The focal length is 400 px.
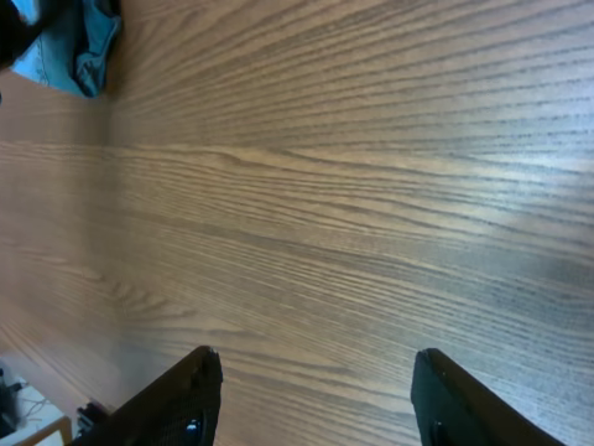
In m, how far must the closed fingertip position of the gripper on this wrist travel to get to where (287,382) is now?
0.27

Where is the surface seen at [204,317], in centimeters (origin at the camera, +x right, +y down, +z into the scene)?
(-9.1, 9.4, 40.5)

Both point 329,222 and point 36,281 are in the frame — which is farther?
point 36,281

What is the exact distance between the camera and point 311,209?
30.8cm

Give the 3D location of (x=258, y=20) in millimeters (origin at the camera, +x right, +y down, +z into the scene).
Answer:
(-30, -160, 316)

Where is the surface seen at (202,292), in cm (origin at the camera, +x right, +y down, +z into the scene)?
(-9.3, 6.9, 40.2)

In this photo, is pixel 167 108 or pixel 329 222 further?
pixel 167 108

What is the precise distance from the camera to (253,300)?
0.36 metres

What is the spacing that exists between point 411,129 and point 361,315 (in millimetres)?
135

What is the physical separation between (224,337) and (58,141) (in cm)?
36.8

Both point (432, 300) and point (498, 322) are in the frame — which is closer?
point (498, 322)

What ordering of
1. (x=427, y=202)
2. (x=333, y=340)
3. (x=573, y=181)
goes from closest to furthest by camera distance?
(x=573, y=181) → (x=427, y=202) → (x=333, y=340)

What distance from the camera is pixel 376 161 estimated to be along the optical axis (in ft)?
0.88

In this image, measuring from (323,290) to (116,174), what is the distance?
0.30m

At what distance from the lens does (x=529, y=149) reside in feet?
0.70

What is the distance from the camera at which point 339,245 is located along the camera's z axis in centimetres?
29.6

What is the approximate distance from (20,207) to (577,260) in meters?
0.75

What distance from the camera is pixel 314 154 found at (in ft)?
0.98

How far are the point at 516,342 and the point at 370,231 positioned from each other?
0.11 meters

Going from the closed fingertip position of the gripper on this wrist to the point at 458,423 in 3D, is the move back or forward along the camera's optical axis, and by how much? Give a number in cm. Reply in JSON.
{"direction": "back", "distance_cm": 2.8}

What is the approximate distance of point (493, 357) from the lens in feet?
0.78

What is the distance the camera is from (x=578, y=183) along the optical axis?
20.0cm

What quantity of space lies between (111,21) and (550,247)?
1.465ft

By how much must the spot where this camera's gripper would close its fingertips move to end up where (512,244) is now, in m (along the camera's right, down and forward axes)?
(0.119, -0.022, 0.128)

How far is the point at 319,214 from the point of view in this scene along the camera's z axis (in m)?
0.30

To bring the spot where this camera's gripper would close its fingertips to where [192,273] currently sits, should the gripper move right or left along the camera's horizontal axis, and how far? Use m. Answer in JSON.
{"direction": "left", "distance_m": 0.108}

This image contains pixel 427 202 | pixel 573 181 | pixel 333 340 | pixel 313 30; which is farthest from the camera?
pixel 333 340
